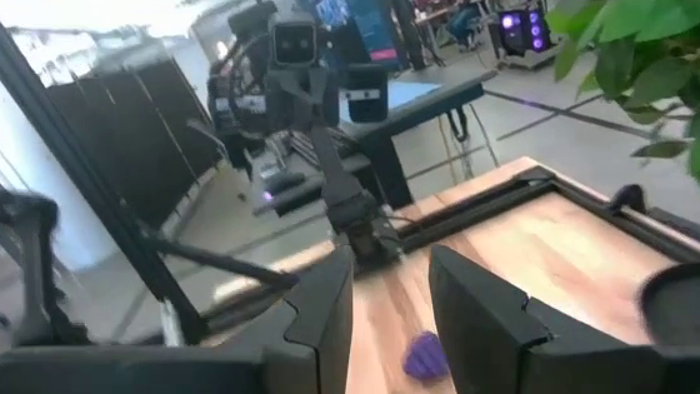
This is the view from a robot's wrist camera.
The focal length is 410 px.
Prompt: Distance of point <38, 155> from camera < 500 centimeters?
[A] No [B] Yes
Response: B

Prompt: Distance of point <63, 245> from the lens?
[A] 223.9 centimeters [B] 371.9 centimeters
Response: B

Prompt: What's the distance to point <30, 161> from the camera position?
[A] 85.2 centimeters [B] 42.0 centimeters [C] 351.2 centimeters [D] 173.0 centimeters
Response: C

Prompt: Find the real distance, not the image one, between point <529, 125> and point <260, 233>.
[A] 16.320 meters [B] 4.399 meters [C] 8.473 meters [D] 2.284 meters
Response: D

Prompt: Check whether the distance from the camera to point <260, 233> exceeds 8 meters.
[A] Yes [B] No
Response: B

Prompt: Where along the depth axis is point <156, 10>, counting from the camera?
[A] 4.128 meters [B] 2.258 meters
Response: A

